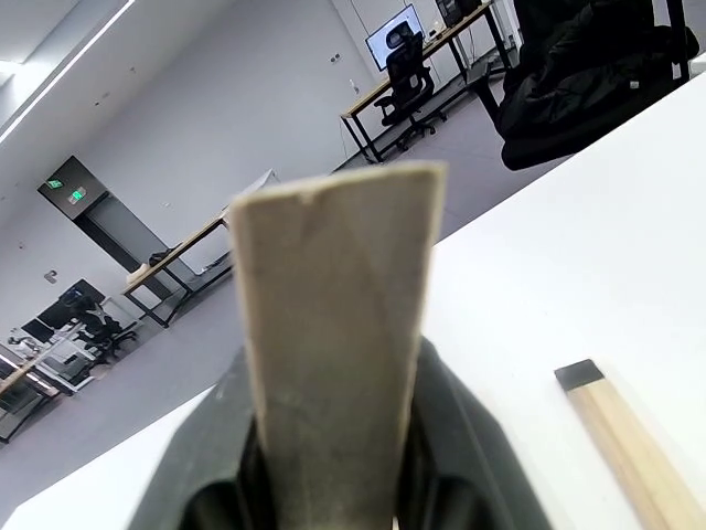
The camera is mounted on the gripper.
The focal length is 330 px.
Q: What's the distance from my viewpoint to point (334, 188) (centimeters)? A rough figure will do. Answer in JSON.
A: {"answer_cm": 5}
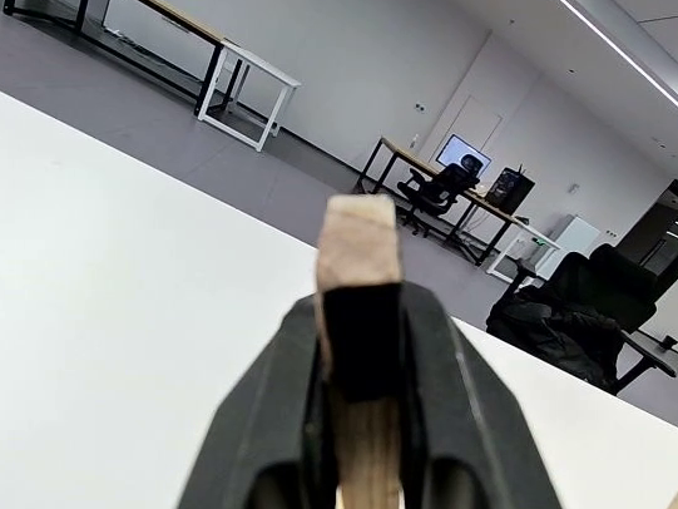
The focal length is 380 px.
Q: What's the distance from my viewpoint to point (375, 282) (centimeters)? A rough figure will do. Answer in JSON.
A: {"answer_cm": 6}
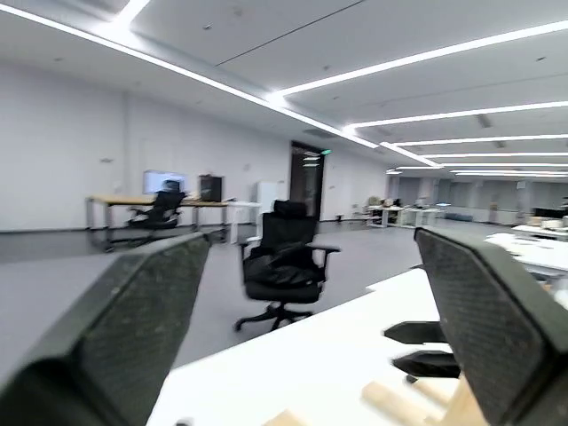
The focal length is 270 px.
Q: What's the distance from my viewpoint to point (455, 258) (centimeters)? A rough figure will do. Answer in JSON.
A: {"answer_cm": 7}
